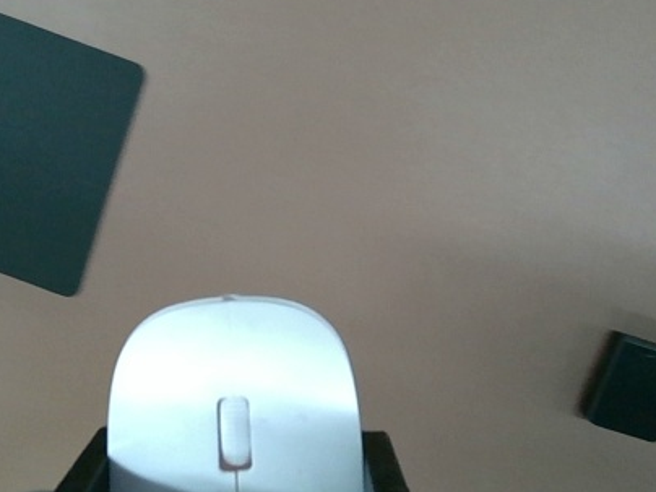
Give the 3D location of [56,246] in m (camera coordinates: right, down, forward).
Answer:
(-0.233, 0.000, 0.523)

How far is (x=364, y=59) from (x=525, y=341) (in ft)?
0.921

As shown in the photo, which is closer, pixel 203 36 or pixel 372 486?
pixel 372 486

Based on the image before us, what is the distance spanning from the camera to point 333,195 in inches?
20.90

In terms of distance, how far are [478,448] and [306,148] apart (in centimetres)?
31.3

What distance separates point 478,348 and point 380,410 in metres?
0.102

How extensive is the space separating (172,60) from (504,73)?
0.882 ft

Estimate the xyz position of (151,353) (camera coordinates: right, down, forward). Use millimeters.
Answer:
(-39, 24, 138)

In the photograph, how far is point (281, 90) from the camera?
0.511 m

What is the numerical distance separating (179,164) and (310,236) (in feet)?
0.412

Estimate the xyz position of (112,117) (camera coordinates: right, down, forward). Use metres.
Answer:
(-0.177, -0.106, 0.504)

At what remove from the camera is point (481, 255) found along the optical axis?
549 millimetres

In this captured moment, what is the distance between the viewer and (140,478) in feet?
0.448

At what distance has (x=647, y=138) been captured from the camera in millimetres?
538

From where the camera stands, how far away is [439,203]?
21.17 inches

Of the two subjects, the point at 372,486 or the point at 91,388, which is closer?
the point at 372,486

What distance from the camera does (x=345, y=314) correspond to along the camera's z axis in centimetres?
55.1

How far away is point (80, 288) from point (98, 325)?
3.7cm

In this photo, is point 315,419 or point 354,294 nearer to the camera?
point 315,419

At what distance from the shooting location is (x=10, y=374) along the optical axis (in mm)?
544

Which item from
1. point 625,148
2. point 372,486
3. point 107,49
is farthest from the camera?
point 625,148

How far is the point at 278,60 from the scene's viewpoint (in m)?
0.506

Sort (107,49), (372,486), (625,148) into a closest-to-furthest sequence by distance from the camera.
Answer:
(372,486), (107,49), (625,148)
